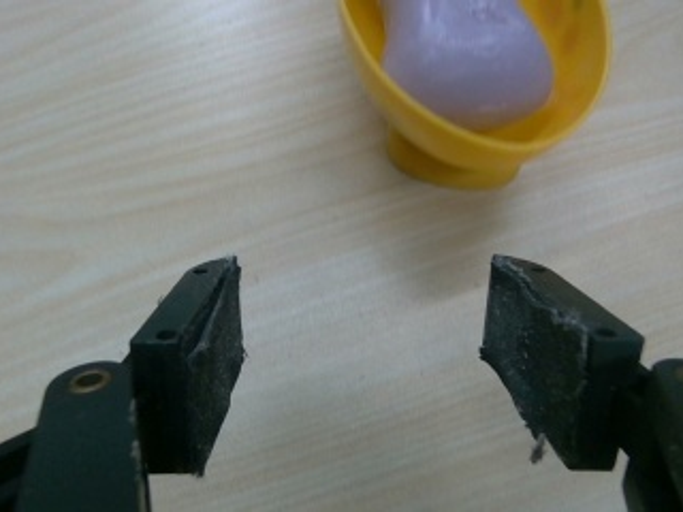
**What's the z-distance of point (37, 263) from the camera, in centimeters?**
16.4 centimeters.

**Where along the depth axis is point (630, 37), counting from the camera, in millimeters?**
204 millimeters.

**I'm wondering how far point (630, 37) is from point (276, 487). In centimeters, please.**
22.9 centimeters.

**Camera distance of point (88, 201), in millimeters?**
174 millimeters.

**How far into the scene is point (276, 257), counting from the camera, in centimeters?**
16.4 centimeters.

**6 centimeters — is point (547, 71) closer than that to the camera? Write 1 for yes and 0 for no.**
0

